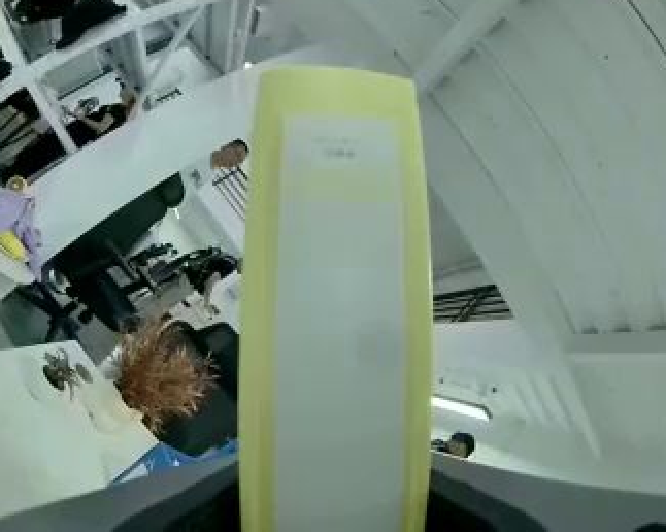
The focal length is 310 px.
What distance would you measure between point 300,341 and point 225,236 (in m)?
6.906

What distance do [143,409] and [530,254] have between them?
7.164 ft

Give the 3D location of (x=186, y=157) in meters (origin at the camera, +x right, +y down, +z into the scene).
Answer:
(-0.690, -0.530, 1.372)

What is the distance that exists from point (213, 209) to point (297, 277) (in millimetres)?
6983

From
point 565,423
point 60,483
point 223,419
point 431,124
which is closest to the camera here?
point 60,483

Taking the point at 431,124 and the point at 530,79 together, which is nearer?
the point at 530,79

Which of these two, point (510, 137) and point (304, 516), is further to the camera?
point (510, 137)

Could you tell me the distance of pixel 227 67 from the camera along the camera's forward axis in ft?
4.575

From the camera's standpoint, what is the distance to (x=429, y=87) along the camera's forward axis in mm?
1697

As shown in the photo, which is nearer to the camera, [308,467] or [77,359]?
[308,467]

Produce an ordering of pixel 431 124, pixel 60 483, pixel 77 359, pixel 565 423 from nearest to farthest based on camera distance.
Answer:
pixel 60 483 < pixel 77 359 < pixel 431 124 < pixel 565 423

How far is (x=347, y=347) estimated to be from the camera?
0.070 metres

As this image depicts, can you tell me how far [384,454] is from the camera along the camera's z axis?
6.5cm

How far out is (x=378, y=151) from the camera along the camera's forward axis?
82 mm

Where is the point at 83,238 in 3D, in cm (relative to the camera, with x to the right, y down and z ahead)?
(-116.4, -15.5, 121.7)

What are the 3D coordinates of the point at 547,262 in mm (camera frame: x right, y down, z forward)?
(1404, -43, 1839)

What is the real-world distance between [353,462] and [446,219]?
637.3 centimetres

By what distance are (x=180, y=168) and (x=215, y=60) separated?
24.40 inches

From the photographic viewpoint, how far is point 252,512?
58mm

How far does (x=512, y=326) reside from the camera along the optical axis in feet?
8.370

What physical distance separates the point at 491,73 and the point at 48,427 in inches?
84.63

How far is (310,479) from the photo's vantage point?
6.1 cm

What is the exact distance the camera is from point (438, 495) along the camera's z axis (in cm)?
6.3
